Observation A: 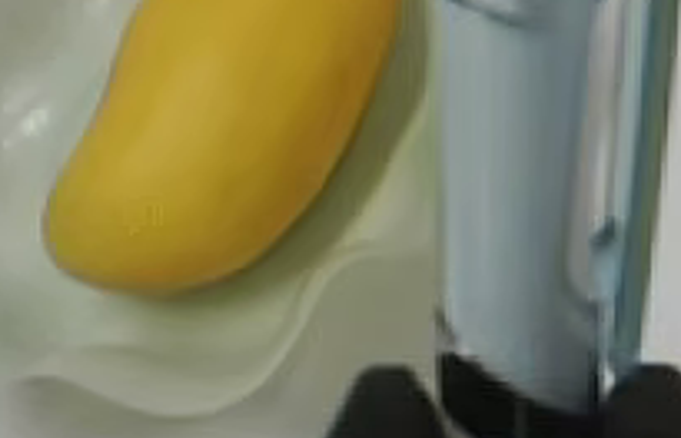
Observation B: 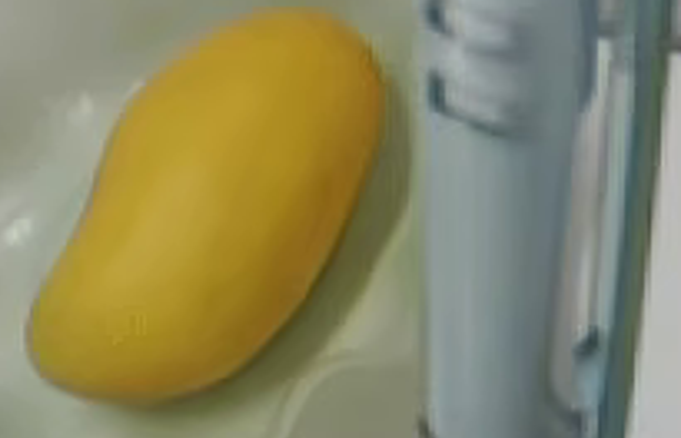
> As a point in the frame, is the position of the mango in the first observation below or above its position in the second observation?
Above
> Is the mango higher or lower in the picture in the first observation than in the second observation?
Higher
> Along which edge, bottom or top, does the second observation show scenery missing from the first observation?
Top
